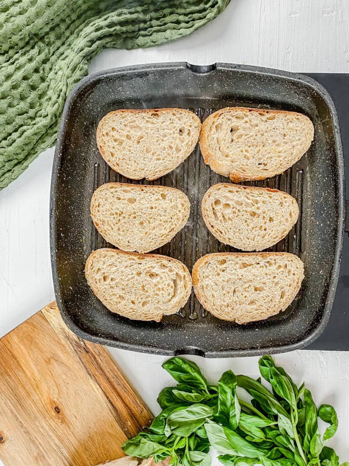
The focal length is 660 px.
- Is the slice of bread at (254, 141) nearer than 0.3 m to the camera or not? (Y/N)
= N.
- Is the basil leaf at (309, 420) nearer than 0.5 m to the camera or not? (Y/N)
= N.
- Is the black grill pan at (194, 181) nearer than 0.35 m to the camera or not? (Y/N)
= N.
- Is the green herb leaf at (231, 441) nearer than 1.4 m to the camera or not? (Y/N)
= Y.
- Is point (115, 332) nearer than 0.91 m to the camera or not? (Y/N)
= Y.
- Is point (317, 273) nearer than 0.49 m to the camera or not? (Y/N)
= N.
